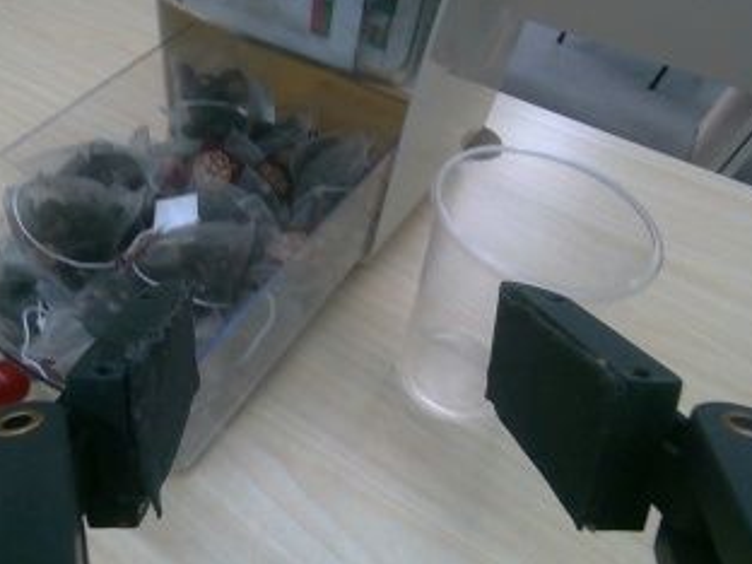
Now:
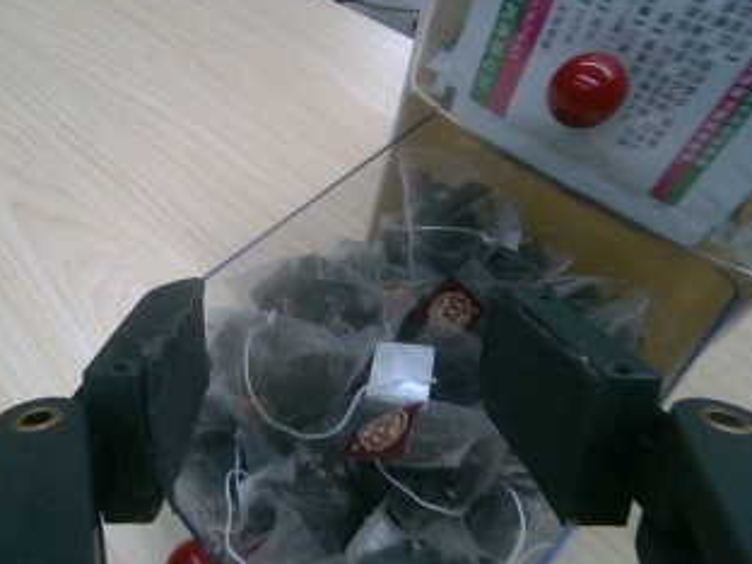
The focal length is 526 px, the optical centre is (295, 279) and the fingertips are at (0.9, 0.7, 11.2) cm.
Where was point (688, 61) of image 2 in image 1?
out of view
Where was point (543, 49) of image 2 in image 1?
out of view
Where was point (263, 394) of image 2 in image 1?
[47, 241]
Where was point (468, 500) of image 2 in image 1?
[227, 294]
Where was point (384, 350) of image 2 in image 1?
[162, 206]
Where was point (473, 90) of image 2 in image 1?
out of view
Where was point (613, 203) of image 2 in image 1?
[297, 47]
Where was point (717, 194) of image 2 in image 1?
[347, 20]
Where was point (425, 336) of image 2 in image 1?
[193, 189]
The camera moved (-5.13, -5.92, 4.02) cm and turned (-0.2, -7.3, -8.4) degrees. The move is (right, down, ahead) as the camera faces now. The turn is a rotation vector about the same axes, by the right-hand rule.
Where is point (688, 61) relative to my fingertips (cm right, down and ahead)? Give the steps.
In image 1: out of view, so can't triangulate
Depth by eye ≈ 11.4 cm
Right of the camera = (x - centre x) × depth / focal length = (688 - 295) × 11.4 / 526 = 8.5 cm
Down from the camera = (y - centre y) × depth / focal length = (61 - 279) × 11.4 / 526 = -4.7 cm
From the fingertips = (right, down, depth) - fingertips = (8.5, -4.7, 11.4) - (0.9, 0.7, 11.2) = (7.6, -5.4, 0.2) cm
Would the fingertips close on that exact spot? no
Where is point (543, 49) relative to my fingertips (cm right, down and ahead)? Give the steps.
In image 1: out of view, so can't triangulate
Depth by eye ≈ 13.4 cm
Right of the camera = (x - centre x) × depth / focal length = (543 - 295) × 13.4 / 526 = 6.3 cm
Down from the camera = (y - centre y) × depth / focal length = (49 - 279) × 13.4 / 526 = -5.9 cm
From the fingertips = (right, down, depth) - fingertips = (6.3, -5.9, 13.4) - (0.9, 0.7, 11.2) = (5.4, -6.6, 2.2) cm
Would the fingertips close on that exact spot? no
